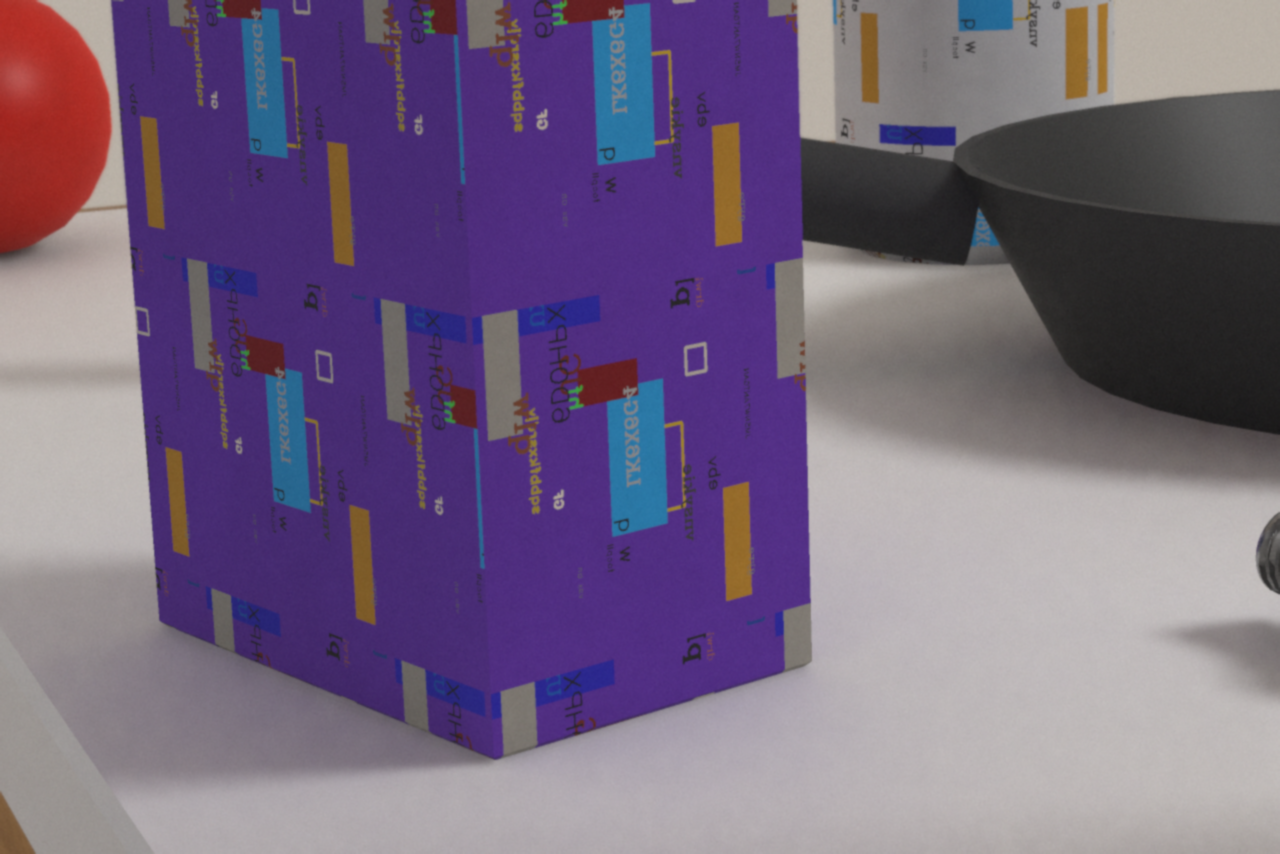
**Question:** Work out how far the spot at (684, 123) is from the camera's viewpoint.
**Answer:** approximately 14.7 in

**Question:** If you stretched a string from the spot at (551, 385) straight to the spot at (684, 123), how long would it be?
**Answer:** approximately 1.6 in

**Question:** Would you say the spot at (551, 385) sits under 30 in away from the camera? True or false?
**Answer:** true

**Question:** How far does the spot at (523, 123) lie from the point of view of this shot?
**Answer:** approximately 14.0 in

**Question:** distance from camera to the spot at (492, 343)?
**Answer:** approximately 14.1 in

